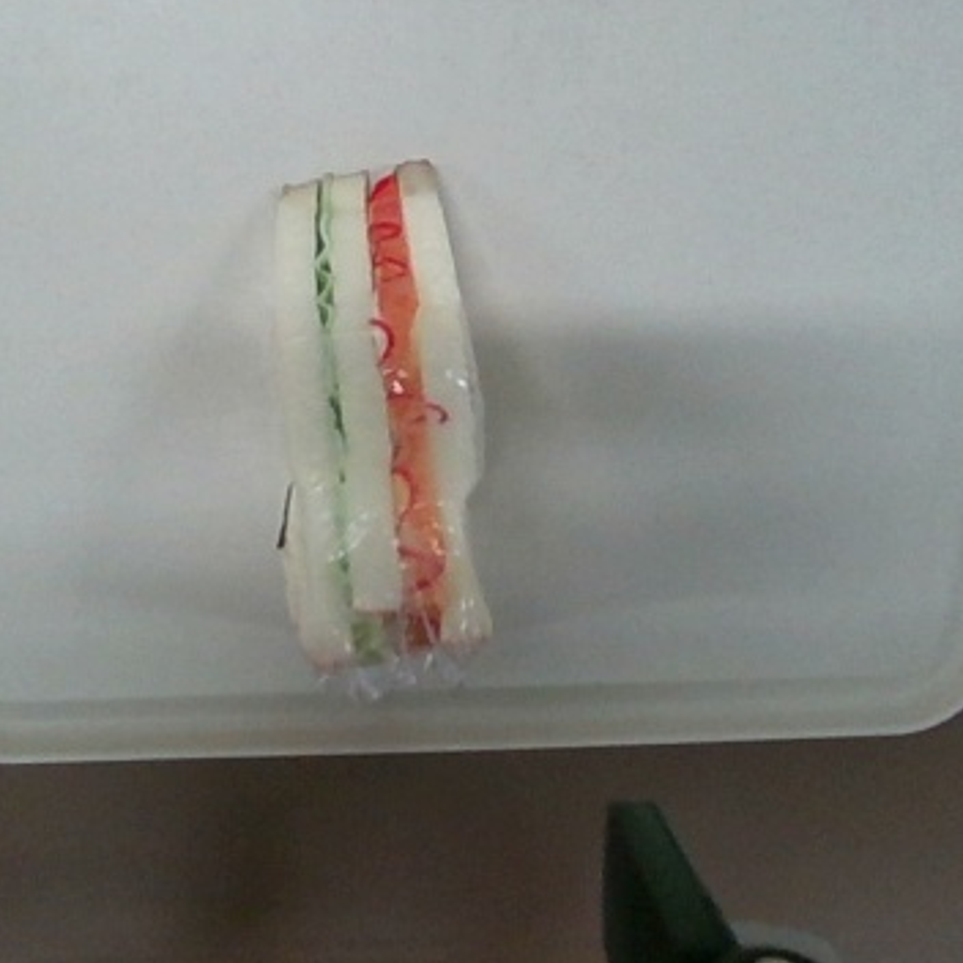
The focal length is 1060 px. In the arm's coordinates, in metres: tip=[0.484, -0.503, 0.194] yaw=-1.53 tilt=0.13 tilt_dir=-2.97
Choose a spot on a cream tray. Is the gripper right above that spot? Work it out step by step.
Cream tray: at (729, 217)
Going straight down, the gripper lands at: (322, 528)
Gap right in the image ~ 0.124 m
Gap up in the image ~ 0.077 m
Image right, in the arm's axes = (cos(yaw), sin(yaw)) = (cos(-1.53), sin(-1.53)) = (0.041, -0.999)
Image up, in the arm's axes = (-sin(yaw), cos(yaw)) = (0.999, 0.041)
Move = gap right * image right + gap up * image up = 0.124 * (0.041, -0.999) + 0.077 * (0.999, 0.041) = (0.082, -0.121) m
New position = tip + move = (0.484, -0.503) + (0.082, -0.121) = (0.566, -0.624) m
Distance to move = sqrt(0.082**2 + (-0.121)**2) = 0.146 m
Lined up (within 0.02 m)? 0.146 >= 0.02, so no
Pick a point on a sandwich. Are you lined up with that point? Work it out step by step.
Sandwich: at (378, 439)
Going straight down, the gripper lands at: (322, 528)
Gap right in the image ~ 0.016 m
Gap up in the image ~ 0.023 m
Image right, in the arm's axes = (cos(yaw), sin(yaw)) = (cos(-1.53), sin(-1.53)) = (0.041, -0.999)
Image up, in the arm's axes = (-sin(yaw), cos(yaw)) = (0.999, 0.041)
Move = gap right * image right + gap up * image up = 0.016 * (0.041, -0.999) + 0.023 * (0.999, 0.041) = (0.024, -0.015) m
New position = tip + move = (0.484, -0.503) + (0.024, -0.015) = (0.508, -0.518) m
Distance to move = sqrt(0.024**2 + (-0.015)**2) = 0.028 m
Lined up (within 0.02 m)? 0.028 >= 0.02, so no
